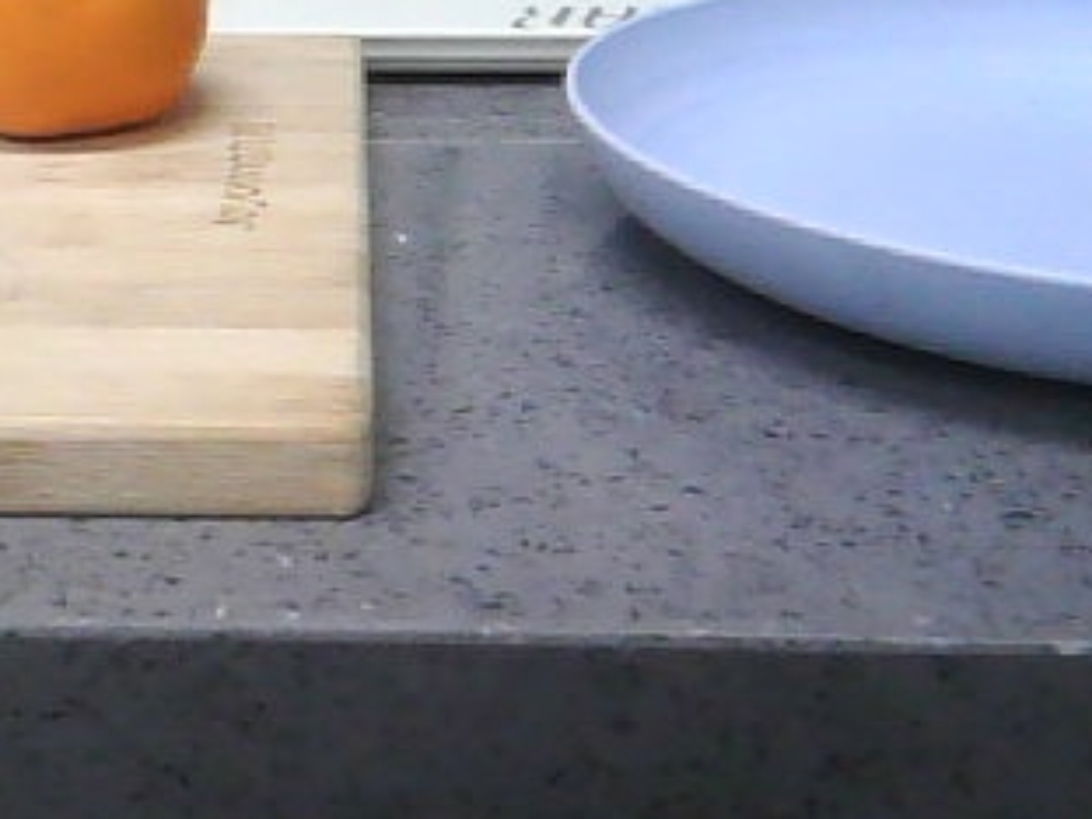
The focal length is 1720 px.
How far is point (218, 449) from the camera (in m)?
0.267
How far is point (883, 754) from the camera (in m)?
0.251
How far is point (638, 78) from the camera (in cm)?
42.9
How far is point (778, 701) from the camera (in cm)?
24.8
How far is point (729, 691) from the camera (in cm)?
24.7
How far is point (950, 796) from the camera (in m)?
0.254
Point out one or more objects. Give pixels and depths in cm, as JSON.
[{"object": "orange mandarin fruit", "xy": [15, 1], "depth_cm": 36.7}]
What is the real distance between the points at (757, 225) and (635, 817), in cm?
11.0
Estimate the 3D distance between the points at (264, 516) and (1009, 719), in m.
0.114
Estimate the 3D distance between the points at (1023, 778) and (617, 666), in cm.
6.3
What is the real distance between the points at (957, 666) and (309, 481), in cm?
9.8
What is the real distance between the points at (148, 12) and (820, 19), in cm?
19.6
